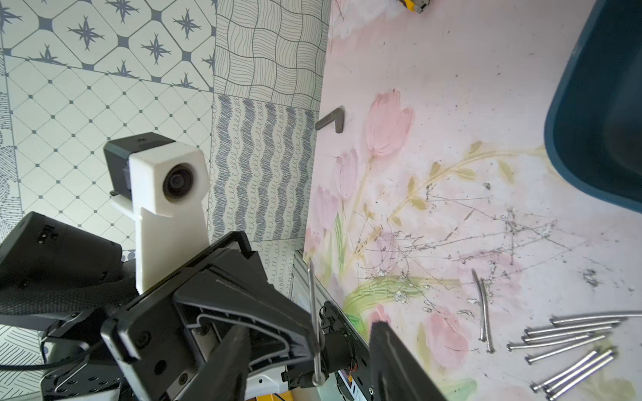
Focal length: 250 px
**From where this photo was taken, how far away is point <194, 92>? Answer in cm. Digits only.**
54.4

**Distance, point <560, 117> to point <412, 324>? Answer in cm. Digits only.**
31.0

**From this vantage point, how far off is point <37, 156>? Answer in cm. Digits only.**
44.9

**distance camera point <412, 324>
Answer in cm. Digits only.**
40.0

**From the camera, how far is point <603, 134>? Answer in cm. Digits only.**
21.5

**Looking at this photo, what's the depth of point <583, 74>? Answer in cm. Digits only.**
19.2

**Find the real distance, not the image one, between point <603, 134> and point <194, 92>. Answer in cm. Digits only.**
62.9

**Say the depth of point <560, 117>. Answer in cm. Digits only.**
19.8

